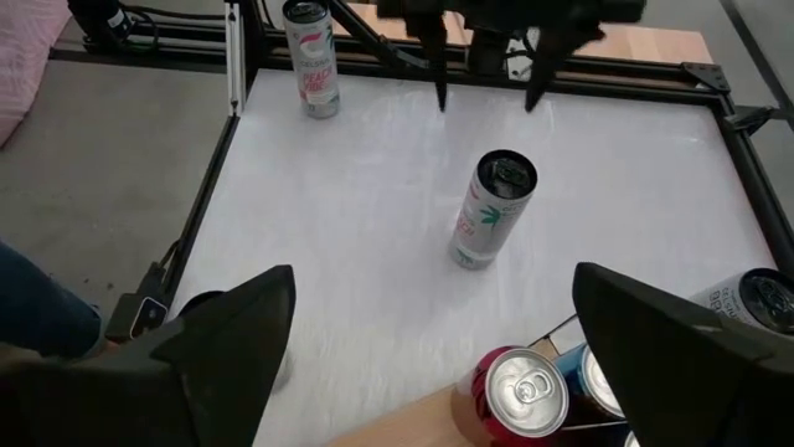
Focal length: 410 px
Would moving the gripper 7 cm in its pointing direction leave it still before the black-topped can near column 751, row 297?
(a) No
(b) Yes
b
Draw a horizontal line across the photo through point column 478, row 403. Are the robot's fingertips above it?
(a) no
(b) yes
b
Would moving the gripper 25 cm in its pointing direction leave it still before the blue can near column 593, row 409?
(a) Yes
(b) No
b
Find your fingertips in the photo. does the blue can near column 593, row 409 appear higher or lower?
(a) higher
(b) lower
b
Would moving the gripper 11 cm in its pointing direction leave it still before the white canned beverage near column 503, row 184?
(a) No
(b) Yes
b
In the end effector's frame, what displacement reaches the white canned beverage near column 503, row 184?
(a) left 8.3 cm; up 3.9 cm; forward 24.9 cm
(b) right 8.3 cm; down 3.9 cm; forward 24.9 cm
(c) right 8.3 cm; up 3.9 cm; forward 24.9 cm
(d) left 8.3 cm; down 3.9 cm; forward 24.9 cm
b
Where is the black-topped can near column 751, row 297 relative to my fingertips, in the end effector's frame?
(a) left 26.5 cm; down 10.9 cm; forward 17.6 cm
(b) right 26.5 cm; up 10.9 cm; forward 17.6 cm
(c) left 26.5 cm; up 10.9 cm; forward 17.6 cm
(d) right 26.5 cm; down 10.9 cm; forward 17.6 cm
d
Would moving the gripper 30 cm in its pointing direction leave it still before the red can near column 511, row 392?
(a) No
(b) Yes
a
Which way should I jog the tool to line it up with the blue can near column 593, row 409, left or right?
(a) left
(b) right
b
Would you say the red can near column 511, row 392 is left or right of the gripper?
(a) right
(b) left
a
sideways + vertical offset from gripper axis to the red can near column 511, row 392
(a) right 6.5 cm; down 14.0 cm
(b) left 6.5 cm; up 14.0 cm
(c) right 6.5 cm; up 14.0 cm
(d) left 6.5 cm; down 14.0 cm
a
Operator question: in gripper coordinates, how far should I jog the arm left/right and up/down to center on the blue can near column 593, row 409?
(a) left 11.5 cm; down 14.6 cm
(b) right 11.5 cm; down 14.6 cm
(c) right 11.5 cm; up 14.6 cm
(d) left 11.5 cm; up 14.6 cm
b
